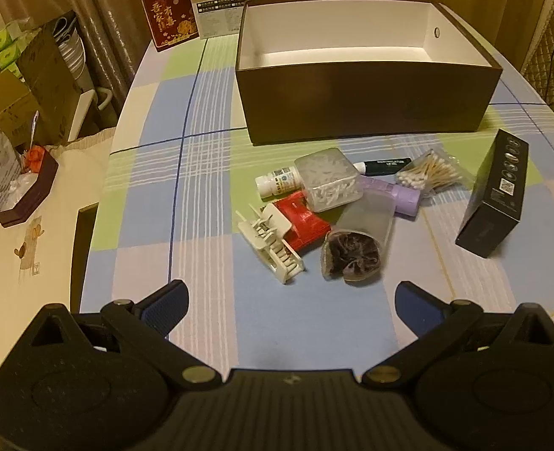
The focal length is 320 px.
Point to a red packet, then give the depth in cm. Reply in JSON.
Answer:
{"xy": [305, 223], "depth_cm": 31.1}

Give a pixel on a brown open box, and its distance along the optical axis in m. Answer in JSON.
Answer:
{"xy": [365, 106], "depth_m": 0.360}

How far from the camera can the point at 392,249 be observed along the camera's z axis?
31.7 cm

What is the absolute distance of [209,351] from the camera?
281 millimetres

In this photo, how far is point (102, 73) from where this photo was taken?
4.554 ft

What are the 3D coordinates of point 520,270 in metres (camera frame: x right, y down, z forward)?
(0.274, 0.056, 0.277)

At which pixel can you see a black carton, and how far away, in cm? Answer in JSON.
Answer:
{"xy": [495, 194], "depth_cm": 24.4}

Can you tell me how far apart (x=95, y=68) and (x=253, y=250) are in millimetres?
1646

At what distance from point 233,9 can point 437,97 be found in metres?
0.459

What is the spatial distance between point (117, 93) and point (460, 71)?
5.743 feet

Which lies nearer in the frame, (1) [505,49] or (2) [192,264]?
(2) [192,264]

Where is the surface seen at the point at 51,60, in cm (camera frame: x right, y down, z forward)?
(-91.9, -63.9, 89.1)

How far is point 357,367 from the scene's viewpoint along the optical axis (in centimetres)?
26.0

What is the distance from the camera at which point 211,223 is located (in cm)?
35.8

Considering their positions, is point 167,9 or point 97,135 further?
point 97,135

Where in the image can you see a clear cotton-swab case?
(330, 179)

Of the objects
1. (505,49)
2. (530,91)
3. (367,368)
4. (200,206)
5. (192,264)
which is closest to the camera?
(367,368)

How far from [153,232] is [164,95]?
278 mm

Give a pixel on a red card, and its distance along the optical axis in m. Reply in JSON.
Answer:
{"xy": [169, 18], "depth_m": 0.528}

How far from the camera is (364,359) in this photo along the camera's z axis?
26.2 cm

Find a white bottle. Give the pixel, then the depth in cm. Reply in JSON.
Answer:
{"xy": [275, 183], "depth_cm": 34.8}

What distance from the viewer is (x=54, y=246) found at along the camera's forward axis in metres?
0.692

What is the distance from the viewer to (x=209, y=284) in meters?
0.319
